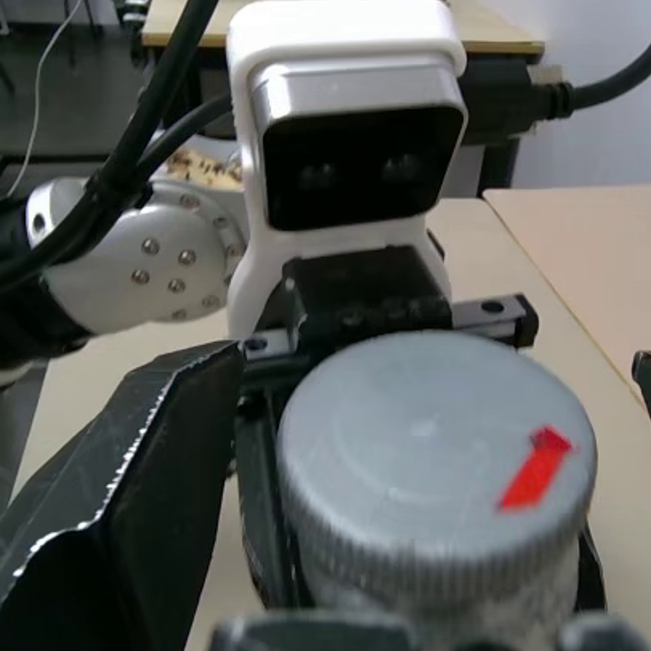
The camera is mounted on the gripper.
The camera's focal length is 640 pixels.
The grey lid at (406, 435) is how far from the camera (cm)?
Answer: 9.0 centimetres
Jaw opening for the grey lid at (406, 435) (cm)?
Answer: 4.4 centimetres
